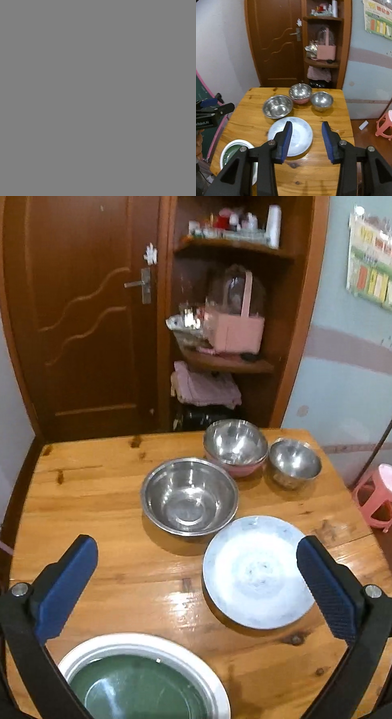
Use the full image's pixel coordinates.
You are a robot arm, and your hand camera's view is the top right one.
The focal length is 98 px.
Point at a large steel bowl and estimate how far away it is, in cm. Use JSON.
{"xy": [277, 106], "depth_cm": 49.8}
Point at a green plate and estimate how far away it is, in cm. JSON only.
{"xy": [233, 150], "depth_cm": 29.7}
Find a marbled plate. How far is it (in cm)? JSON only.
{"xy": [303, 137], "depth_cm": 37.2}
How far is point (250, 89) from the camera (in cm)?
65.0
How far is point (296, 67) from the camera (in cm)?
146.9
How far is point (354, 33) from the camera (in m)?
0.534
